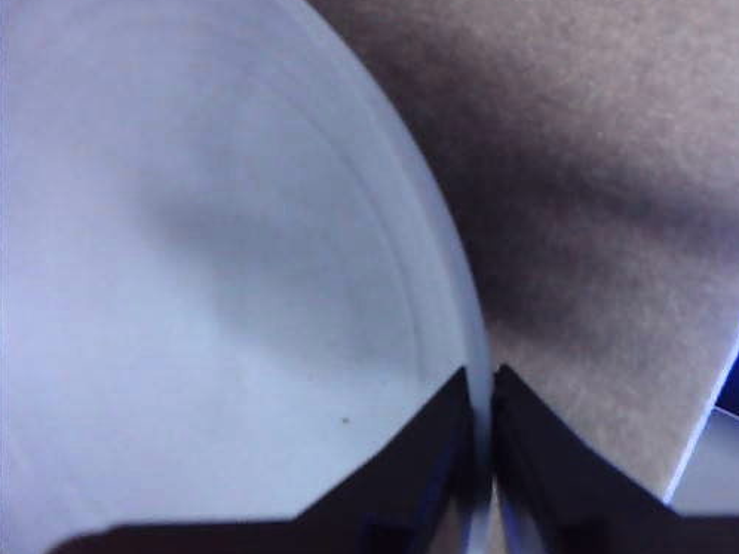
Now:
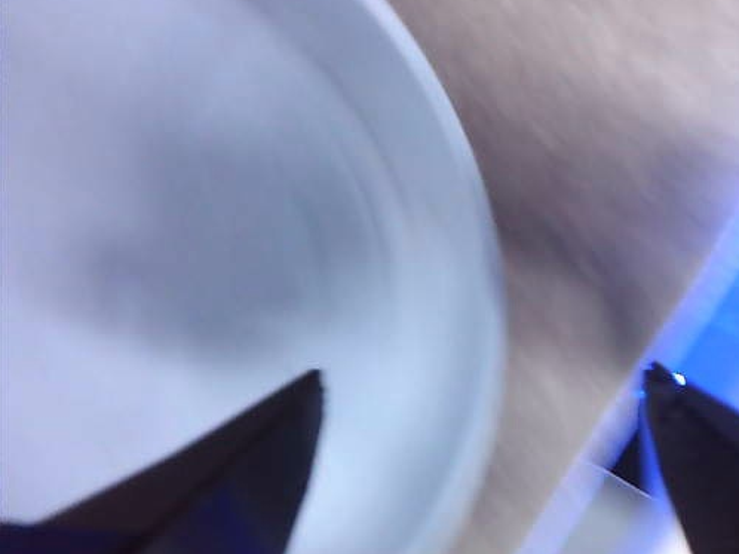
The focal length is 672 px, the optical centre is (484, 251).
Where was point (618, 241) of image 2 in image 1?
[712, 143]
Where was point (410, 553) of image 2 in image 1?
on the gripper
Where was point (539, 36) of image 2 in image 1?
out of view
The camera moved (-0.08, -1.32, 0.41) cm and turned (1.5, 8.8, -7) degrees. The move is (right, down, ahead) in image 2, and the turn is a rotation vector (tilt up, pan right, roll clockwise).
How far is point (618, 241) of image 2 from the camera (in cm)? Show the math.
Same point in image 1: (712, 143)
Lens distortion: small
With the camera's turn undone = (712, 143) rotated by (-1.5, -8.8, 7) degrees = (611, 186)
Disparity in y = 186 - 241 = -55 px
Pixels from centre = 186 - 251 = -65 px
Depth = (focal length * move down - pixels from centre * move ahead) / disparity = (672 * (-1.32) - (-65) * 0.41) / (-55) = (-887.04 - (-26.65)) / (-55) = -860.39 / (-55) = 15.6 cm
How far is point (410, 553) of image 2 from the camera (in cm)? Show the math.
Same point in image 1: it moves with the camera, so can't triangulate
Depth by eye ~ 7.0 cm
